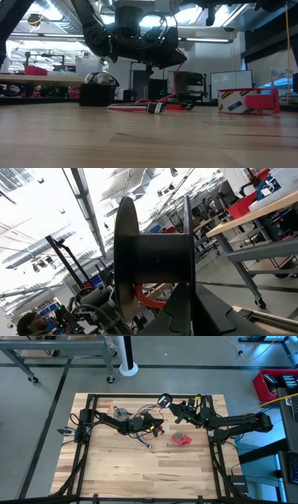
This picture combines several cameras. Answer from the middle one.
The estimated depth of the point at (x=271, y=211) from the camera is 1.2 m.
Of the pair the black spool at pixel (x=153, y=260) and the point at (x=280, y=172), the one farther out is the point at (x=280, y=172).
The Euclidean distance from the point at (x=141, y=207) to the black spool at pixel (x=153, y=260) measures 5.6 m.
Along the optical axis, the point at (x=173, y=205) lies beyond the point at (x=224, y=201) by 2.1 m.
Of the point at (x=141, y=207) and the point at (x=176, y=252), the camera is closer to the point at (x=176, y=252).
Taking depth into account, the point at (x=173, y=205) and the point at (x=224, y=201) are 2.2 m apart.
The distance between the camera and the point at (x=48, y=282) comes out to 5.0 m.
